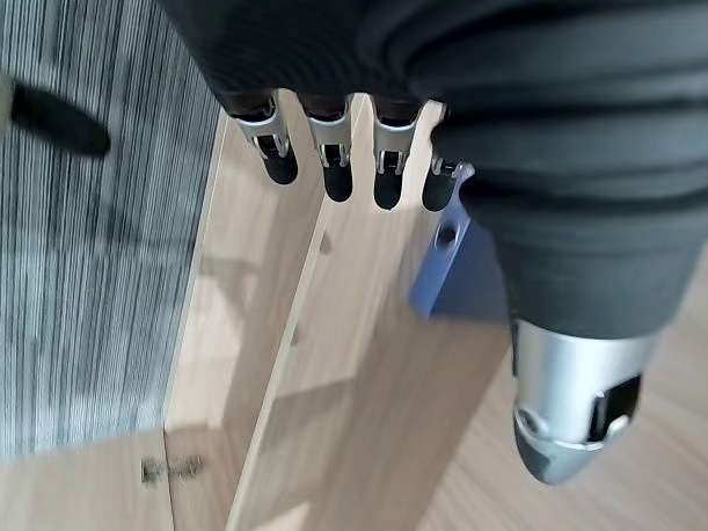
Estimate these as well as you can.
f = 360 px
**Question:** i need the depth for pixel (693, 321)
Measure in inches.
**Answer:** 13.4

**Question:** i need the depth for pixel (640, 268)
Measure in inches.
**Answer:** 2.0

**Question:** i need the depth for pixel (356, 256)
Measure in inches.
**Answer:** 11.1

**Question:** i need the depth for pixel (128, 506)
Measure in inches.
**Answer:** 21.8

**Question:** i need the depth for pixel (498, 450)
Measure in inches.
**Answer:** 18.4

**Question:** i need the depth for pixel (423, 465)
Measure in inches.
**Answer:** 18.4

